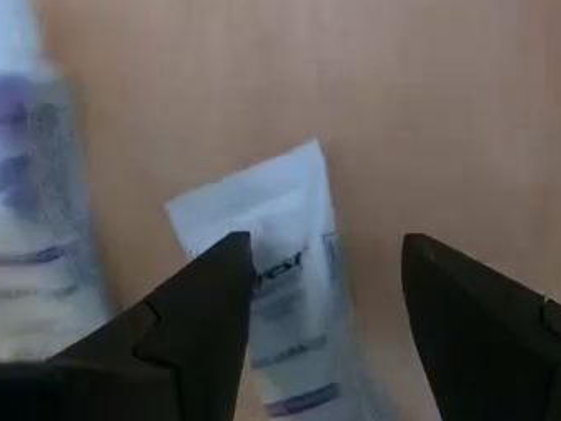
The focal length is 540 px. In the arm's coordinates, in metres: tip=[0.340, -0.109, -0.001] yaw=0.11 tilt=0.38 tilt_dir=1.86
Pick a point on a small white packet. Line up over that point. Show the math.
Small white packet: pixel (270, 202)
Spot straight below the gripper: (330, 261)
Offset right in the image ≈ -0.012 m
Offset up in the image ≈ 0.011 m
Image right, in the arm's axes = (cos(yaw), sin(yaw)) = (cos(0.11), sin(0.11)) = (0.994, 0.110)
Image up, in the arm's axes = (-sin(yaw), cos(yaw)) = (-0.110, 0.994)
Move = offset right · image right + offset up · image up = -0.012 · (0.994, 0.110) + 0.011 · (-0.110, 0.994) = (-0.013, 0.010) m
New position = tip + move = (0.340, -0.109) + (-0.013, 0.010) = (0.327, -0.099) m
Distance to move = √((-0.013)² + 0.010²) = 0.016 m
Lined up already (within 0.02 m)? 0.016 < 0.02, so yes
